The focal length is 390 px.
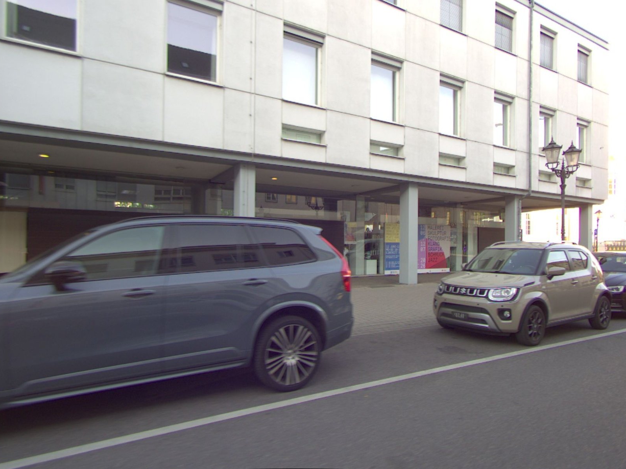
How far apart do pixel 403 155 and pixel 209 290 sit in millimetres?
10943

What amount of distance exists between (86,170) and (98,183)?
1.55 ft

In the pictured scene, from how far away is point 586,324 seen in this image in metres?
7.47

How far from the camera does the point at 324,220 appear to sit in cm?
1533

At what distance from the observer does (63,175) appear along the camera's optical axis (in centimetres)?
1110

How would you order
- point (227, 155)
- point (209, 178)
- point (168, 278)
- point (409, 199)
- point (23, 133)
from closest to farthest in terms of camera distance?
point (168, 278), point (23, 133), point (227, 155), point (209, 178), point (409, 199)

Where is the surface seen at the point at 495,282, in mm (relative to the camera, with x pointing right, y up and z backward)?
(2814, -722, -6078)

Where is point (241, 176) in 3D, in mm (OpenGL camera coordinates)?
(-1964, 1552, -10562)

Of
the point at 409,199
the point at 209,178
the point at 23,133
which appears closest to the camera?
the point at 23,133

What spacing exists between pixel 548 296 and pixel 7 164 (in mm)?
13390

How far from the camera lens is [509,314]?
232 inches

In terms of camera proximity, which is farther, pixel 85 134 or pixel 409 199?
pixel 409 199

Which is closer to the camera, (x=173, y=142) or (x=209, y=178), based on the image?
(x=173, y=142)

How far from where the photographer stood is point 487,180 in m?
15.7

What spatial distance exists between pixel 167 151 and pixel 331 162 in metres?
4.76

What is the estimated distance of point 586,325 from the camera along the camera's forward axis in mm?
7389

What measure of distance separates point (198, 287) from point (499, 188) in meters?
15.6

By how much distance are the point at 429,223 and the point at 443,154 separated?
4413 mm

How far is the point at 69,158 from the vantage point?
9927 mm

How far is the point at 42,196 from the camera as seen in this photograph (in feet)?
35.4

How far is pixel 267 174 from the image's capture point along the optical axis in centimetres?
1259

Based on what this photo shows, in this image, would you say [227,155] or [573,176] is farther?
[573,176]

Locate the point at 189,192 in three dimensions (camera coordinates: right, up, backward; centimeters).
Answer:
(-482, 158, -1484)
